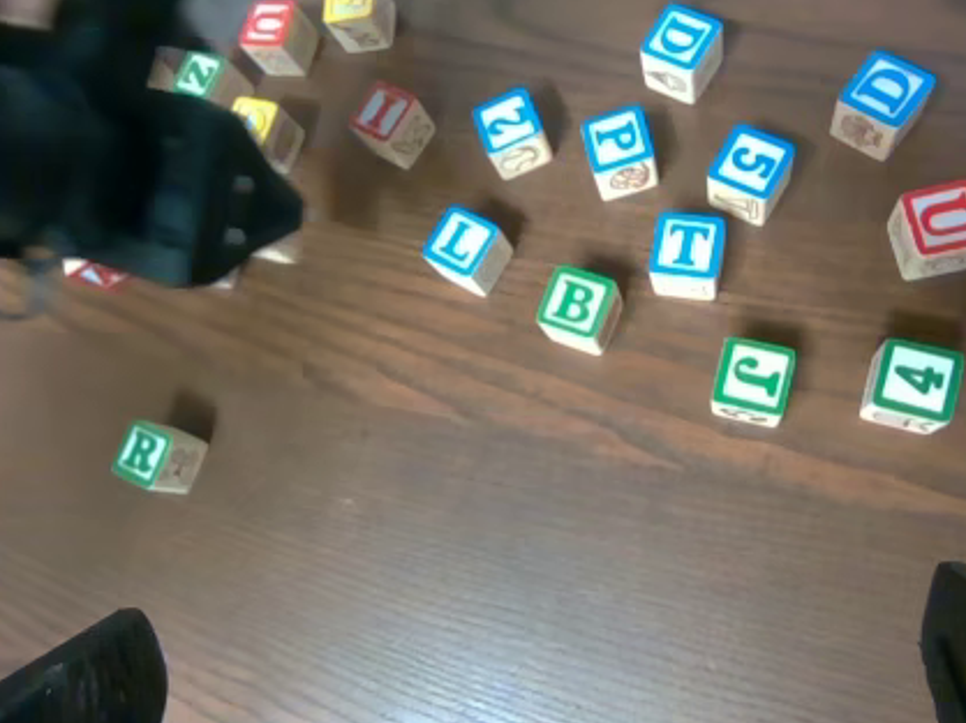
Q: If the green-edged block at pixel column 578, row 312 and the green cube at pixel column 911, row 389 swapped places, which one would move leftward in the picture, the green cube at pixel column 911, row 389 or the green-edged block at pixel column 578, row 312?
A) the green cube
B) the green-edged block
A: A
Q: When passing the green cube at pixel column 911, row 389 over to the green-edged block at pixel column 578, row 312, does the object travel rightward in the photo?
A) no
B) yes
A: A
